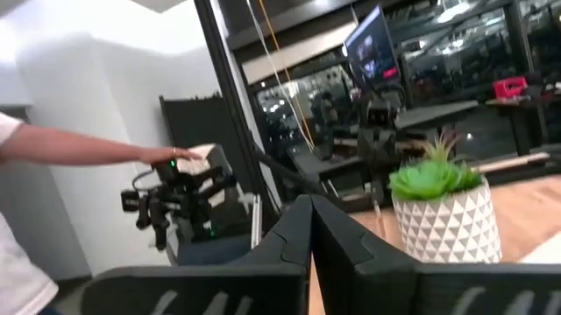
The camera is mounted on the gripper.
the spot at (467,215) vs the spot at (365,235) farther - the spot at (467,215)
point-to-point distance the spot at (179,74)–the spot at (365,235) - 3.75 m
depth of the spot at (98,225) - 3.10 m
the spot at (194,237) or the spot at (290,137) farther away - the spot at (290,137)
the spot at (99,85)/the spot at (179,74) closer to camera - the spot at (99,85)
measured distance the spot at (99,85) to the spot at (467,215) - 3.26 m
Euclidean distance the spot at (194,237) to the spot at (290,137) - 2.90 m
